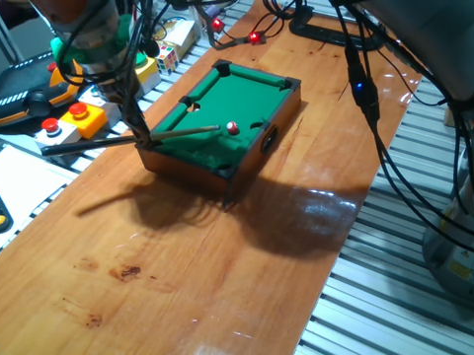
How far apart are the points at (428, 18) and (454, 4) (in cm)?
2.9
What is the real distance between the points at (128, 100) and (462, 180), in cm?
57.9
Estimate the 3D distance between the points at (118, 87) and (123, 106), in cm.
4.0
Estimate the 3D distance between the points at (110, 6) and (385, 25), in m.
0.421
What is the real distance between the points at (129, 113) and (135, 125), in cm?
2.4
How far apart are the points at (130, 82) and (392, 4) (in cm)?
49.0
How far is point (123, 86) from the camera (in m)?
0.782
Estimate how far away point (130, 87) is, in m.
0.793
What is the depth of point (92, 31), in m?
0.683
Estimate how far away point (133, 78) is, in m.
0.795
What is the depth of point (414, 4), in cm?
48.0
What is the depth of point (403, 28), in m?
0.512
